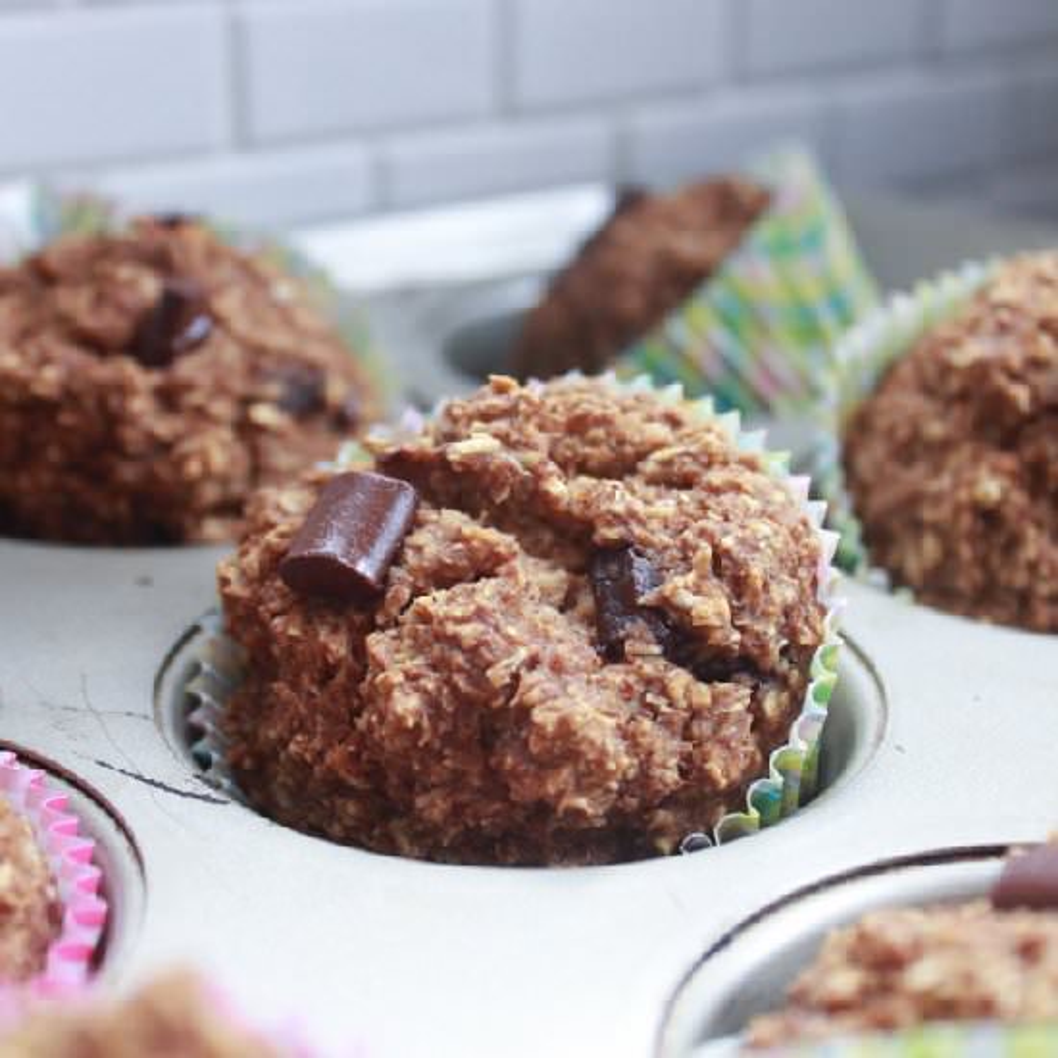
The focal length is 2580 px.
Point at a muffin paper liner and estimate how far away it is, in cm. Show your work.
Position in the image: (783, 760)
Edge pixels: (189, 674), (835, 639)
Size in the image = √((835 - 189)² + (674 - 639)²) = 647 px
Real size ≈ 6.6 cm
Distance = focal length · real size / size in the image = 2580 · 6.6 / 647 = 26.3 cm
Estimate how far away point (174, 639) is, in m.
0.285
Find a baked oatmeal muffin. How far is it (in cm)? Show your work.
Position in the image: (520, 631)
Edge pixels: (231, 701), (814, 568)
Size in the image = √((814 - 231)² + (701 - 568)²) = 598 px
Real size ≈ 5.9 cm
Distance = focal length · real size / size in the image = 2580 · 5.9 / 598 = 25.5 cm
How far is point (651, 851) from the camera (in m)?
0.251
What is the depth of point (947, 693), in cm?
27.3
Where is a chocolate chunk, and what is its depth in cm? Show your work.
Position in the image: (351, 537)
Edge pixels: (301, 593), (399, 481)
Size in the image = √((399 - 301)² + (593 - 481)²) = 149 px
Real size ≈ 1.5 cm
Distance = focal length · real size / size in the image = 2580 · 1.5 / 149 = 26.0 cm
